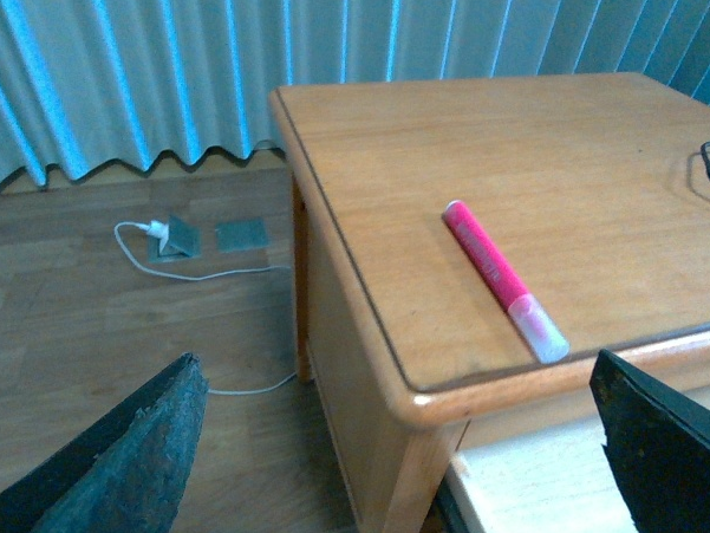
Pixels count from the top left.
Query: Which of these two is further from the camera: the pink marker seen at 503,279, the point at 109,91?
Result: That's the point at 109,91.
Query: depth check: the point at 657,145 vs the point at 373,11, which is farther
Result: I'd go with the point at 373,11.
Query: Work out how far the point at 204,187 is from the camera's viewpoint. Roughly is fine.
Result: Around 1408 mm.
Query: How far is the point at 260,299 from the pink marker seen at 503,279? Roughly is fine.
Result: ~817 mm
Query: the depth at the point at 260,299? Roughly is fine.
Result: It's roughly 1044 mm from the lens.
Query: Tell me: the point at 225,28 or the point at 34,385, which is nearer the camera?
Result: The point at 34,385 sits closer.
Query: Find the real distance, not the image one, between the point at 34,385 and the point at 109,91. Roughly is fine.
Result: ~813 mm
